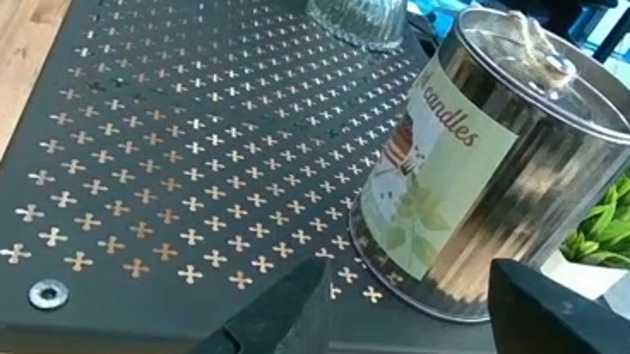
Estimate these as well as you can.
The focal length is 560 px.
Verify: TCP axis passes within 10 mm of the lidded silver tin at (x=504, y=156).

No

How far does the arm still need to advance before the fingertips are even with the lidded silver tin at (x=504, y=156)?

The lidded silver tin at (x=504, y=156): 62 mm.

